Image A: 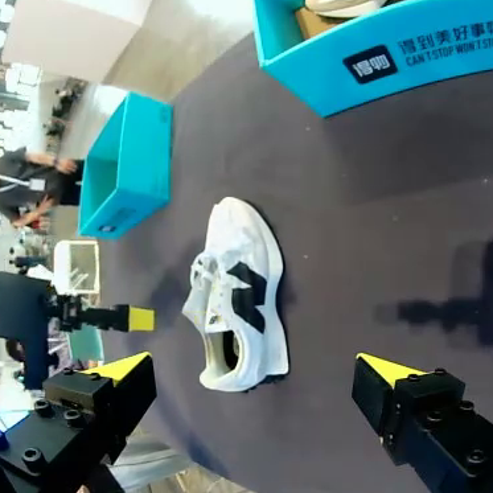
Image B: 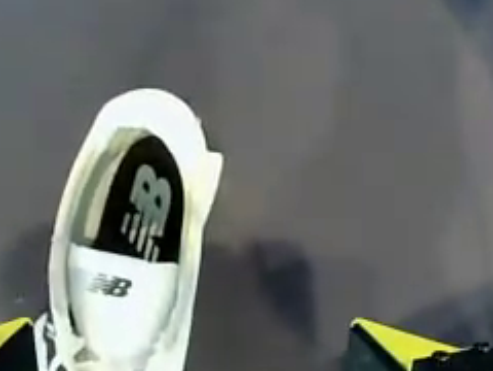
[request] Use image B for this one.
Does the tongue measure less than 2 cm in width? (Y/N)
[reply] N
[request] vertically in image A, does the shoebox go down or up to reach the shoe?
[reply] Down
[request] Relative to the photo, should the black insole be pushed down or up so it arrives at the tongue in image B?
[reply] Down
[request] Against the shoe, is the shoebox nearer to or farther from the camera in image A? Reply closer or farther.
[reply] Farther
